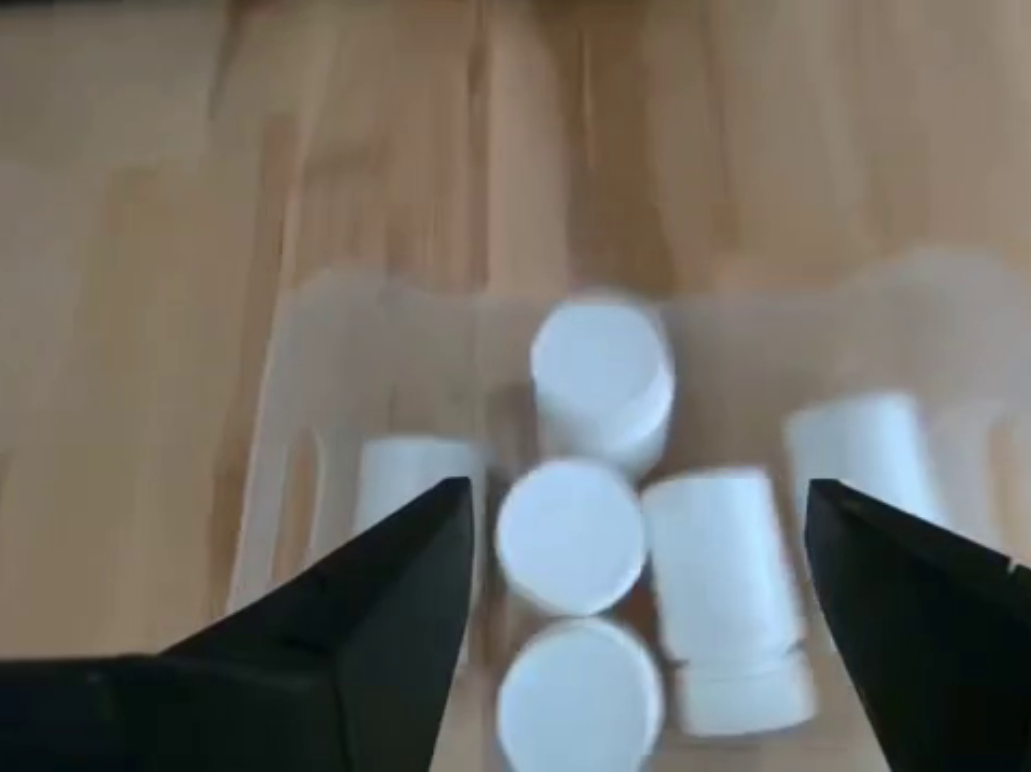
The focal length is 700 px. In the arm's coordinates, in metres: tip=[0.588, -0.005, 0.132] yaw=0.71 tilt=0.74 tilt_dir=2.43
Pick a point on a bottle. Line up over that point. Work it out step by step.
Bottle: pixel (732, 624)
Spot straight below the gripper: (663, 574)
Error right in the picture ≈ 0.017 m
Error up in the picture ≈ -0.014 m
Picture right, in the arm's axes = (cos(yaw), sin(yaw)) = (cos(0.71), sin(0.71)) = (0.758, 0.652)
Picture up, in the arm's axes = (-sin(yaw), cos(yaw)) = (-0.652, 0.758)
Move = error right × picture right + error up × picture up = 0.017 × (0.758, 0.652) + (-0.014) × (-0.652, 0.758) = (0.022, 0.000) m
Target = tip + move = (0.588, -0.005) + (0.022, 0.000) = (0.610, -0.005) m
Distance to move = √(0.022² + 0.000²) = 0.022 m
Already lined up (within 0.02 m)? 0.022 ≥ 0.02, so no
